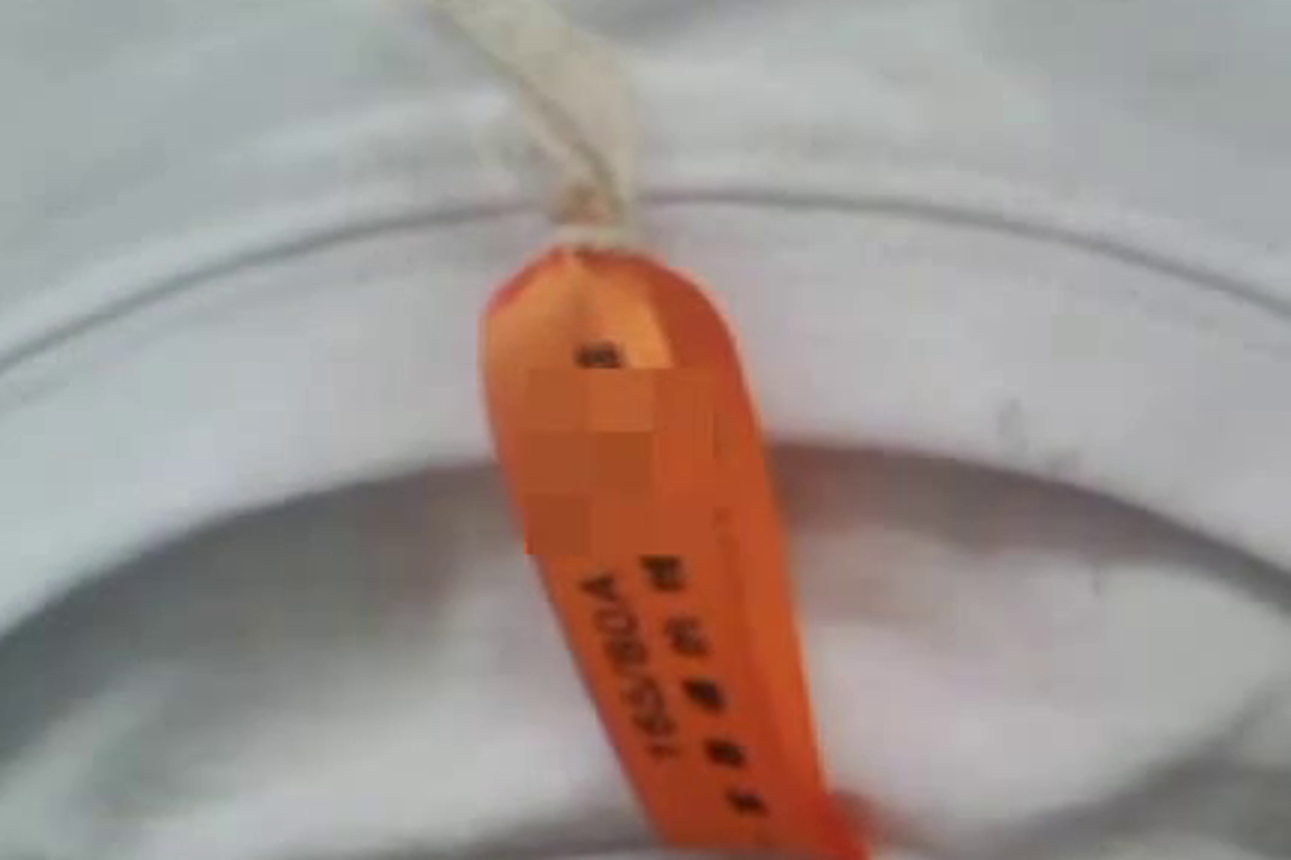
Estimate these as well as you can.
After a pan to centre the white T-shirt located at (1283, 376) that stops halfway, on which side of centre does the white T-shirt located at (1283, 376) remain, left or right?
right
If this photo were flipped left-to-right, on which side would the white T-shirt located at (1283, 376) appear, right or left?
left
